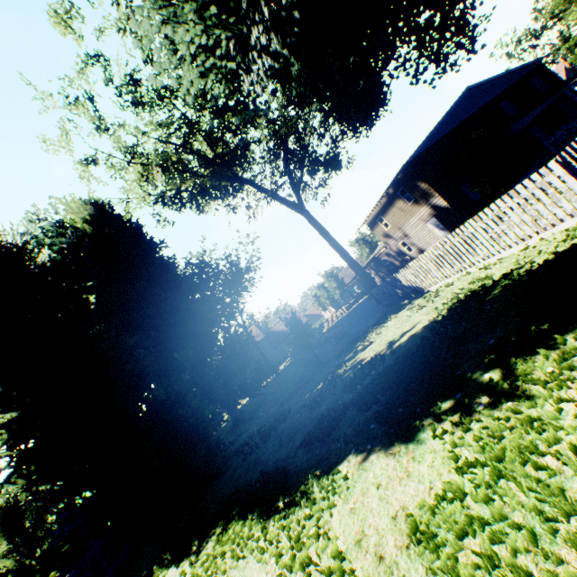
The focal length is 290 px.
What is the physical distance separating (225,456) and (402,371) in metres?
9.97

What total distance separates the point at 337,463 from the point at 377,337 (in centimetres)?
687

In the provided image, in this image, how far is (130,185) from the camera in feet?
77.6

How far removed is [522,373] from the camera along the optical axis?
314 centimetres

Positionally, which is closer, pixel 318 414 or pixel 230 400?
pixel 318 414

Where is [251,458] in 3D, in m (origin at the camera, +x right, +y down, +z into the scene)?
(-1.14, 5.33, 9.05)

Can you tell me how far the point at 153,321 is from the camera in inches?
911

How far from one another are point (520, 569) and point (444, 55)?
19.0 m

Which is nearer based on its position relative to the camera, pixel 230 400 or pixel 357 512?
pixel 357 512

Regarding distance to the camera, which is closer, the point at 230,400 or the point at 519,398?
the point at 519,398

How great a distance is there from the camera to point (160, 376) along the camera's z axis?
70.8 feet

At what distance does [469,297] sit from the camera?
22.0ft

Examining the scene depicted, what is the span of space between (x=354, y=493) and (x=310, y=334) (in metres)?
20.9

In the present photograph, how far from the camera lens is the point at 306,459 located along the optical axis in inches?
225

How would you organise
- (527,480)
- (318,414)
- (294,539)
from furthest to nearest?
(318,414), (294,539), (527,480)

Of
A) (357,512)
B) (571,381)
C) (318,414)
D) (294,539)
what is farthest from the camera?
(318,414)

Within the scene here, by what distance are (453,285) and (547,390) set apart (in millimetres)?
7210

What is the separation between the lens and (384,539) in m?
2.66

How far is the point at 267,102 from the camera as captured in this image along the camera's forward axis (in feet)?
51.5

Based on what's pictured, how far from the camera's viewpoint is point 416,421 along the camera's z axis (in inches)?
151

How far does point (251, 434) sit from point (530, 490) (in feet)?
41.5

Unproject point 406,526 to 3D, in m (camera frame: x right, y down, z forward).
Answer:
(1.01, 2.05, 2.49)

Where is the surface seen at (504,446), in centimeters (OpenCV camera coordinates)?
(189, 138, 252)
